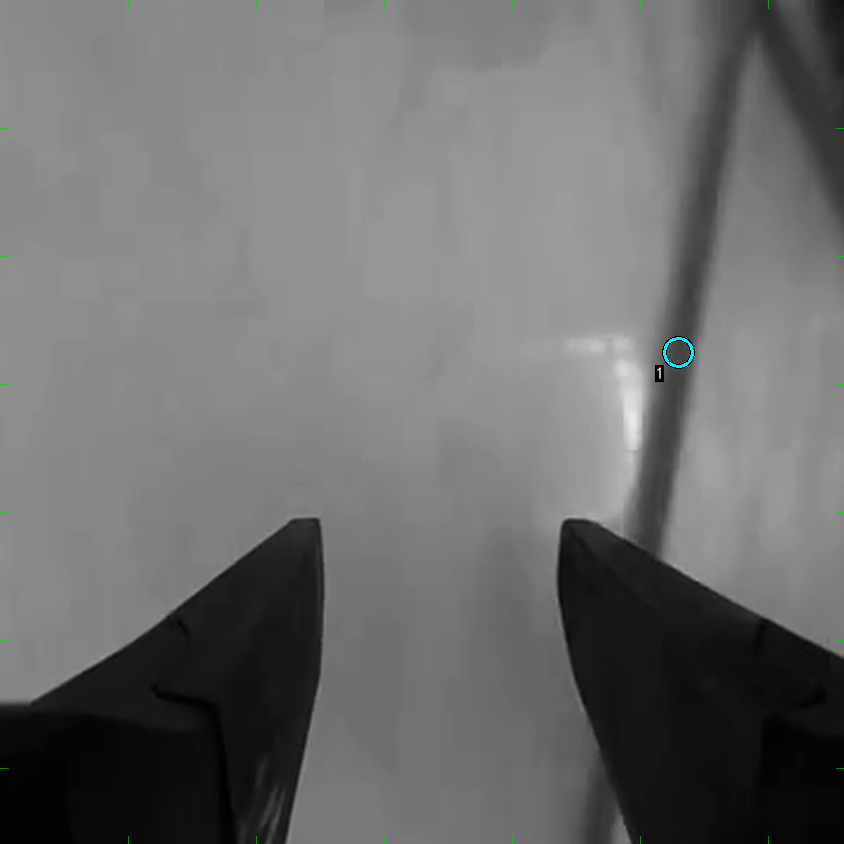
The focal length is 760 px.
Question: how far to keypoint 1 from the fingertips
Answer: 6.3 cm.

